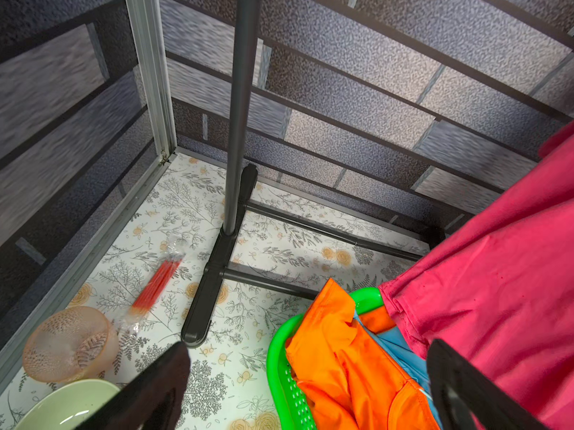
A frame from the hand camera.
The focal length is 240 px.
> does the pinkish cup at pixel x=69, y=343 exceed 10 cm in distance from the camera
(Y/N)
Y.
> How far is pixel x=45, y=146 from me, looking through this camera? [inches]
14.3
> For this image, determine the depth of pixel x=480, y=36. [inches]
14.2
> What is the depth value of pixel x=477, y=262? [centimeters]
26.5
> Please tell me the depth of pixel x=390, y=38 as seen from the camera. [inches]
15.3
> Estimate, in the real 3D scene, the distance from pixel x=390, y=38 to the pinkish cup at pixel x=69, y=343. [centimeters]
61.9
